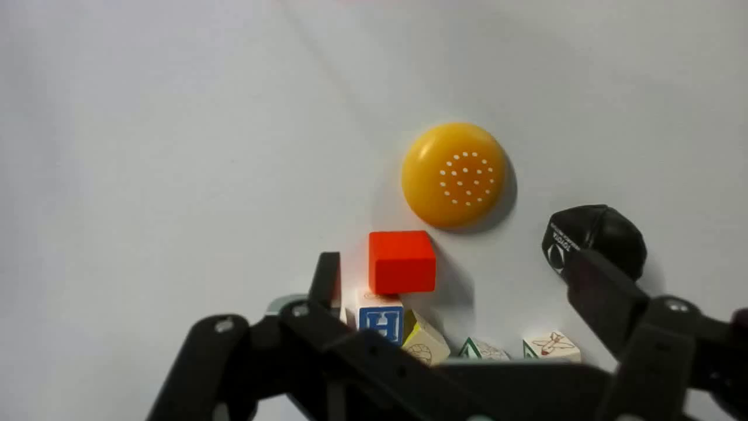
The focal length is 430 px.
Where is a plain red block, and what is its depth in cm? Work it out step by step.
Location: (402, 262)
Edge pixels: (368, 264), (436, 262)
Size in pixels = √((436 − 368)² + (264 − 262)²) = 68 px
Real size ≈ 4.3 cm
Depth = focal length × real size ÷ size in pixels = 430 × 4.3 ÷ 68 = 27.2 cm
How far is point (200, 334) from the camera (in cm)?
10.4
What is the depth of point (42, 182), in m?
0.265
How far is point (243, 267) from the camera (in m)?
0.293
